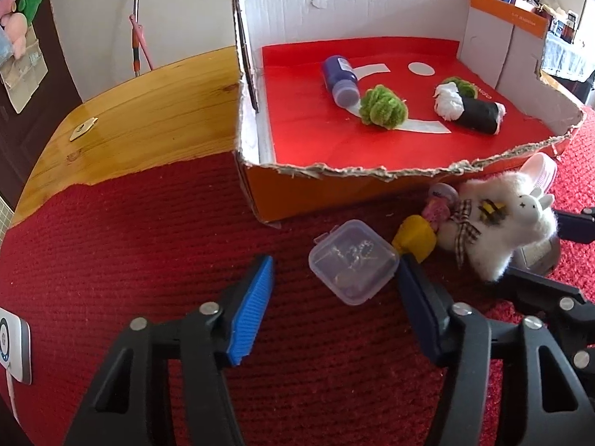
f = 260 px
If the image's left-right axis were reversed, which side of the green pompom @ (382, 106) would the black-and-white sushi-roll plush be on: left or right?
Answer:
left
With pixel x increasing to the right, is the image centre's x minus the black-and-white sushi-roll plush's x-coordinate positive or negative?
Answer:
negative
If this photo were rotated 90 degrees clockwise, would the cardboard box @ (502, 40) end up nearer the bottom or top?
Answer:
bottom
Would nudging the camera rightward bring the cardboard box @ (502, 40) closer to the middle of the view?
Answer:
yes
